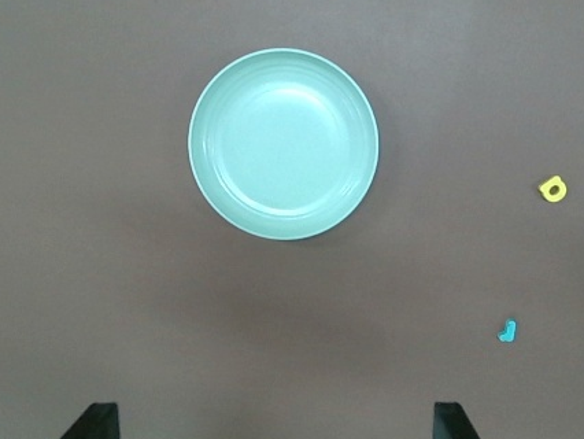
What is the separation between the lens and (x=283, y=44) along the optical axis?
0.555m

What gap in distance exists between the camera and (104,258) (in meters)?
0.619

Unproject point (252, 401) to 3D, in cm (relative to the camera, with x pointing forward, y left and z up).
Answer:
(64.4, 4.7, -21.9)

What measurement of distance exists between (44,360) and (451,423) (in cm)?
63.2

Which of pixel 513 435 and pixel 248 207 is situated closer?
pixel 248 207

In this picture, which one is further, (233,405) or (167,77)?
(233,405)

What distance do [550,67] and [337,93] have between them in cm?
22.3

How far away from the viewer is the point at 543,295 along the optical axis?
59.0 cm

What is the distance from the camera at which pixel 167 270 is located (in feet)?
2.023

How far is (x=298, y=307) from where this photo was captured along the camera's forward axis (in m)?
0.614

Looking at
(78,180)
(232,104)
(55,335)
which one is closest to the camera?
(232,104)

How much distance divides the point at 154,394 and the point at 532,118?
53.8cm

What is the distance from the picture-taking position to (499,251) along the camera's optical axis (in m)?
0.583

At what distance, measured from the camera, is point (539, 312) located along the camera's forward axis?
1.950ft

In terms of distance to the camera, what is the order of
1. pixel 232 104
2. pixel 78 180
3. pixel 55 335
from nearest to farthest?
pixel 232 104 < pixel 78 180 < pixel 55 335

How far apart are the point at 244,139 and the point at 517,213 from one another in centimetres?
30.8

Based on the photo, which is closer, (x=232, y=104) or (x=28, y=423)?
(x=232, y=104)

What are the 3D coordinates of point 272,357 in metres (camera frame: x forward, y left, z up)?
(0.630, 0.023, -0.162)

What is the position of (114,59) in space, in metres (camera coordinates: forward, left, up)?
(0.570, 0.189, 0.171)

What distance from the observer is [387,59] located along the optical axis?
0.550 m

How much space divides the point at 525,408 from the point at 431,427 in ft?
0.374

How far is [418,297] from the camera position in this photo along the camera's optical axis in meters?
0.601

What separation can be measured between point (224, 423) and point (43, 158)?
0.376 m
